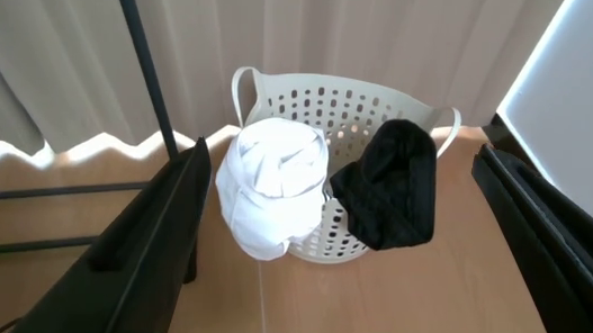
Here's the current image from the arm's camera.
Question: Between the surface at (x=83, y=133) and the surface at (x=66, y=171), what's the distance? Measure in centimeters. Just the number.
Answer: 12.0

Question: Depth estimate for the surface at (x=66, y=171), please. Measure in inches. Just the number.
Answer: 43.0

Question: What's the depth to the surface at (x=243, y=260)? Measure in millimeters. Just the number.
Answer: 914

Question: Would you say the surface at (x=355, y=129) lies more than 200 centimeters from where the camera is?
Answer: nope

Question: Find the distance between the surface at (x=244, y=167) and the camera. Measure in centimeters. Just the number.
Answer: 64.7

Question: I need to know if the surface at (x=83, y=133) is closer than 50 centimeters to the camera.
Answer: nope

